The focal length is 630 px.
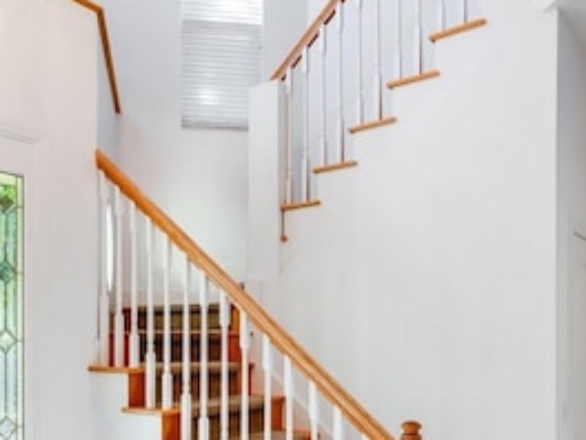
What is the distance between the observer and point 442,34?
11.3ft

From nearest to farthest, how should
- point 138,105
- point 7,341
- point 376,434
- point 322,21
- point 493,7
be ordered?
point 376,434 < point 7,341 < point 493,7 < point 322,21 < point 138,105

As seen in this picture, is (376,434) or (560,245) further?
(560,245)

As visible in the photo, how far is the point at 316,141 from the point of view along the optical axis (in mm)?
4579

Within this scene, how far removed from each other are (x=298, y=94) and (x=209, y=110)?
770 mm

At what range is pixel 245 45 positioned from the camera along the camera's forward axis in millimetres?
5302

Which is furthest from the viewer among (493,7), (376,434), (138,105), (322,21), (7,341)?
(138,105)

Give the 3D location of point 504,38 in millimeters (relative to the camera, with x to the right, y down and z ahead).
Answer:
(968, -796, 3243)

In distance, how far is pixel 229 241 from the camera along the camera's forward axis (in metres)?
4.87

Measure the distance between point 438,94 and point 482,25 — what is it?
35cm

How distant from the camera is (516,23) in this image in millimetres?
3222

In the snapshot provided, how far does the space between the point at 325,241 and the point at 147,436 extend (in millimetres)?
1583

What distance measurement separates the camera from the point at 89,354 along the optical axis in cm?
296

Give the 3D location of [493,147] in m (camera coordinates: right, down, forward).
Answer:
(0.94, -0.30, 3.19)

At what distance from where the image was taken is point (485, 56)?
3296mm

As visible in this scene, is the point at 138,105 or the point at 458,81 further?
the point at 138,105

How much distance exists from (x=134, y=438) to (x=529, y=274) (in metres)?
1.97

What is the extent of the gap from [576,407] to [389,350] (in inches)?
37.0

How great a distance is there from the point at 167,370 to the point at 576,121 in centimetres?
232

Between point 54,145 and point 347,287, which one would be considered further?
point 347,287

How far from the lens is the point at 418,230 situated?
11.1 feet

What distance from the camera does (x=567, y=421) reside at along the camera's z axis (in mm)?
2902

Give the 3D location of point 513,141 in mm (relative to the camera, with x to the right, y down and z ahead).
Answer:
(1007, -327, 3135)
